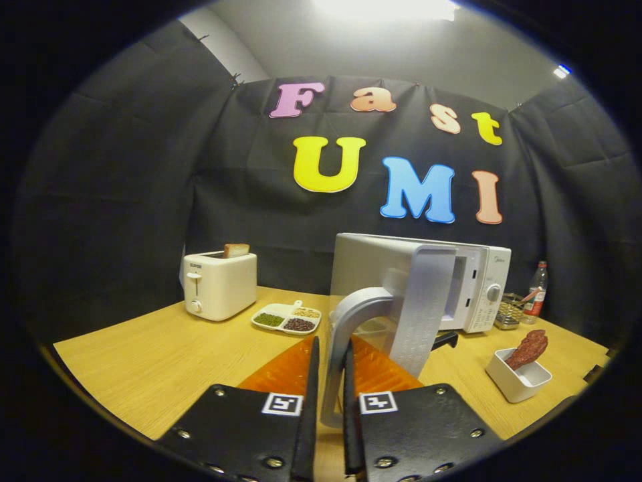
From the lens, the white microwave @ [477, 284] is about 38.2 centimeters away.
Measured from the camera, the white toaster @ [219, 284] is 43.5 centimeters away.
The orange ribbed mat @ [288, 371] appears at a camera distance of 8.8 centimeters.
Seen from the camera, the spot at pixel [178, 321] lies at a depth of 38.9 centimeters.
